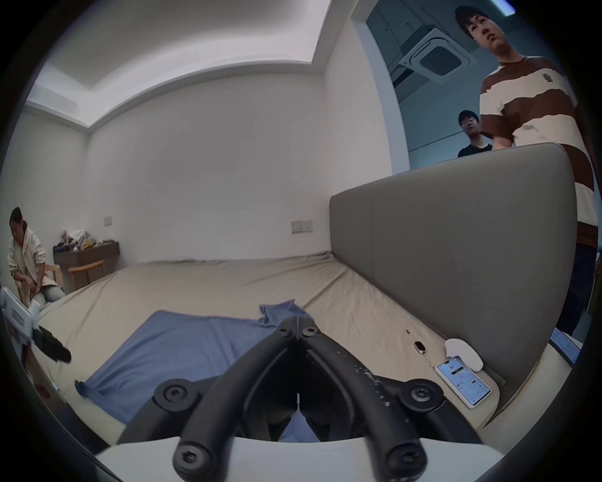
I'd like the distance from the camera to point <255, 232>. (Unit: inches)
Point <255, 232> is at a depth of 57.6 inches.

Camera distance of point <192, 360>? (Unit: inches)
Seen from the camera, point <192, 360> lies at a depth of 13.9 inches.

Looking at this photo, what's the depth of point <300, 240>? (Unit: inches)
Along the camera's viewing axis, point <300, 240> is 60.1 inches out.

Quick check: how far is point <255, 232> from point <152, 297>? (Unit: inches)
Point <255, 232> and point <152, 297> sit about 37.2 inches from each other.

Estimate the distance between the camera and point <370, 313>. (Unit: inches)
The camera sees point <370, 313> at a depth of 22.9 inches.

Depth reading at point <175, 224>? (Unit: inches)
The depth at point <175, 224> is 52.9 inches.

